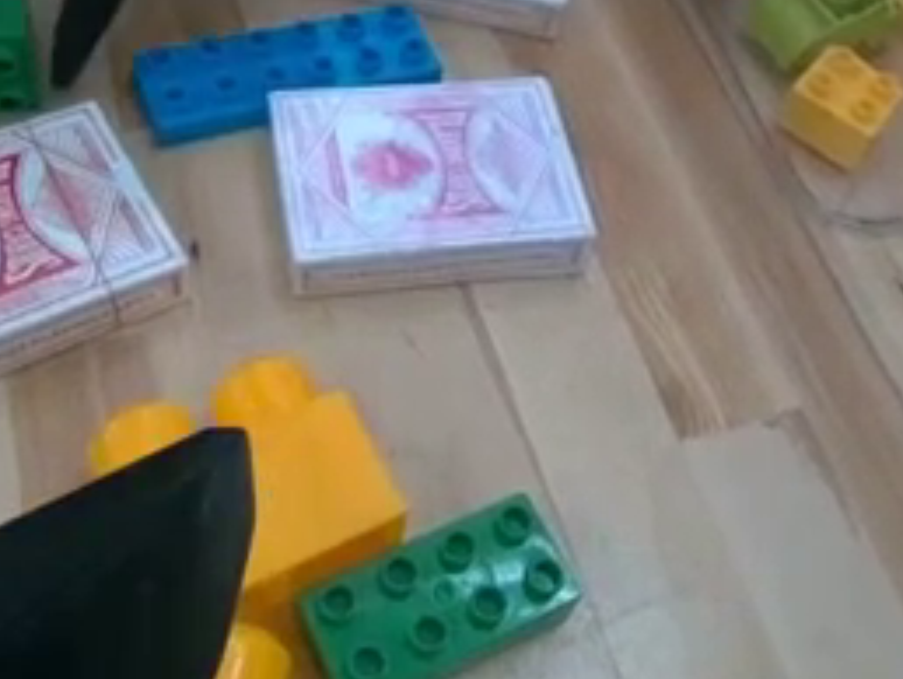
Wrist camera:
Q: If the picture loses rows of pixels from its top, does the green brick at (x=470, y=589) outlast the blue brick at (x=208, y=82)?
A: yes
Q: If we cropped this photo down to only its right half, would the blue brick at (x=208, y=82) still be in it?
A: no
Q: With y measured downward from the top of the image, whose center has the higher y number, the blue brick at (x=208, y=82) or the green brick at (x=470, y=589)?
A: the green brick
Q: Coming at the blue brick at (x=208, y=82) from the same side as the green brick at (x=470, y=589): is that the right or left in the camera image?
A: right
